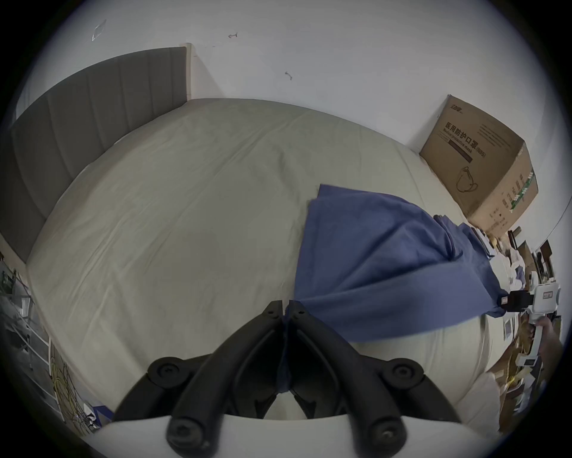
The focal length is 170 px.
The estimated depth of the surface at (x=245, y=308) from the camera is 6.4 inches.
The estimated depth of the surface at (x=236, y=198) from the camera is 10.0 inches.
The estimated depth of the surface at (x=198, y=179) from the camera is 10.6 inches.
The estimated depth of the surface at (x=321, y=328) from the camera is 2.8 inches.
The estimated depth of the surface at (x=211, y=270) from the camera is 7.1 inches.
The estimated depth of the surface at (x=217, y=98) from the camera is 28.9 inches.
